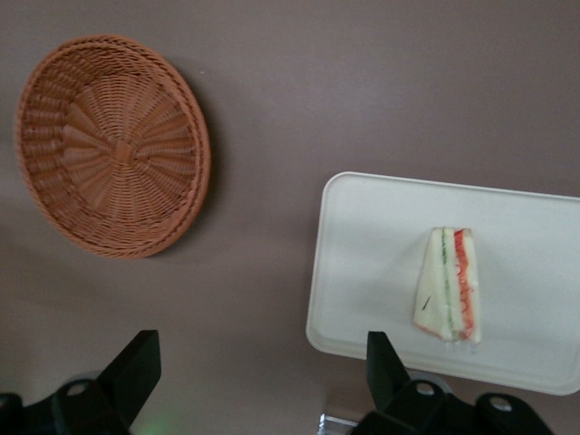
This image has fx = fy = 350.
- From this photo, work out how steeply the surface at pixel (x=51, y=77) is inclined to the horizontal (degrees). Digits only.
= 58
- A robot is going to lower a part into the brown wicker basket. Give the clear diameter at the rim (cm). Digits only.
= 27.1
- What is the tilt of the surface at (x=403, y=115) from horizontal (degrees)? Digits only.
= 0
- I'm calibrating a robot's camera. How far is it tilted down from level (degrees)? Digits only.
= 75
